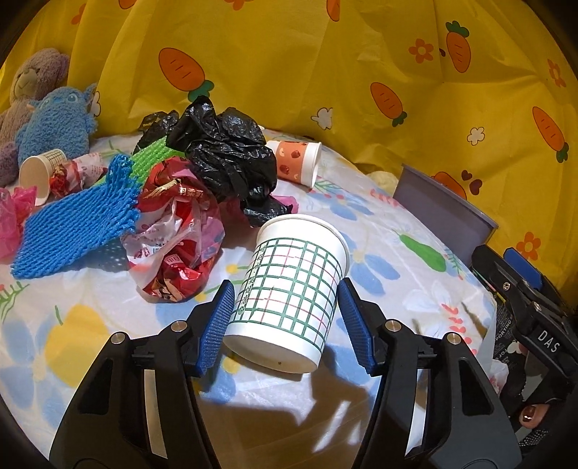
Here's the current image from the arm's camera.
Could you estimate how far the tipped orange cup at (296, 162) is from the camera? Give it in millimeters. Digits only.
Answer:
296
What gripper opening do I need for the green grid at (299, 252)? Give it in millimeters. Digits only.
Answer:
50
Let me know the depth of the red wrapper at (177, 231). Give it in millimeters. Digits only.
Answer:
127
Given the black bag at (224, 152) and the green grid at (299, 252), return the one closer to the camera.
Answer:
green grid
